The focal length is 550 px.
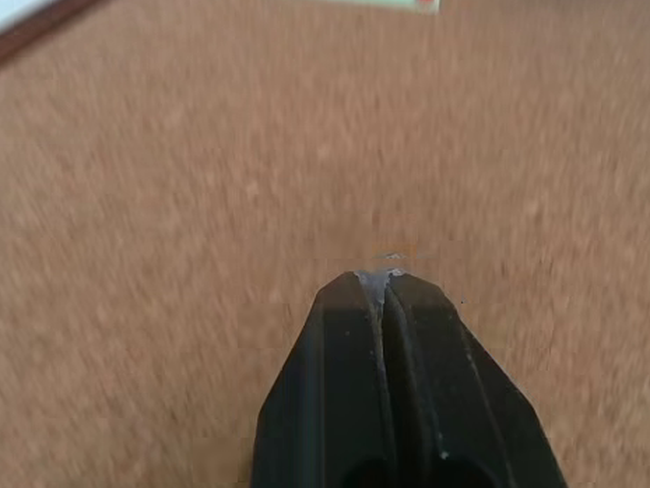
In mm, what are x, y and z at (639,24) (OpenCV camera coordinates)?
(130, -91, 225)

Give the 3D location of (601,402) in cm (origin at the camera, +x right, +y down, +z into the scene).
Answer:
(6.0, 3.4, 11.9)

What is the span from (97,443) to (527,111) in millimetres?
161

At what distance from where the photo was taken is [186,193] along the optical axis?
0.159 m

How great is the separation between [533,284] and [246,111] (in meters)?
0.106

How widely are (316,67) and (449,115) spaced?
5.3cm

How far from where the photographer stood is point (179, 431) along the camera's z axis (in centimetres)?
11.5

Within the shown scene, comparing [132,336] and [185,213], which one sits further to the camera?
[185,213]

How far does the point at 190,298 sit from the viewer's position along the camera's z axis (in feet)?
0.446

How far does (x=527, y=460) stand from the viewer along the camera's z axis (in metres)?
0.060

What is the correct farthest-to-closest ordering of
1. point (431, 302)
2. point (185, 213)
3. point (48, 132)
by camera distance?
1. point (48, 132)
2. point (185, 213)
3. point (431, 302)

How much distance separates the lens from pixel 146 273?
0.463ft

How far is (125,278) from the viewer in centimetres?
14.0

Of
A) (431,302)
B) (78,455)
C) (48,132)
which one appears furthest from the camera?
(48,132)

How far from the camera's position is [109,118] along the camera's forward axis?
18.3 centimetres

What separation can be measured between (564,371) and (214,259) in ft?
0.289

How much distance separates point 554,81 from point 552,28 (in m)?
0.039

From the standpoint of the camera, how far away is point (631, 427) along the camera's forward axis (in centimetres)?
11.6

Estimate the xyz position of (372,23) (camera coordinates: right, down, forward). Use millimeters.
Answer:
(19, -90, 224)

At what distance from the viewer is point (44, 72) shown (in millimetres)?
201

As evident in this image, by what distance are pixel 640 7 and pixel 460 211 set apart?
157mm

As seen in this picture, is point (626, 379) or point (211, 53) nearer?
point (626, 379)

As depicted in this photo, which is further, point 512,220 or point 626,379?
point 512,220
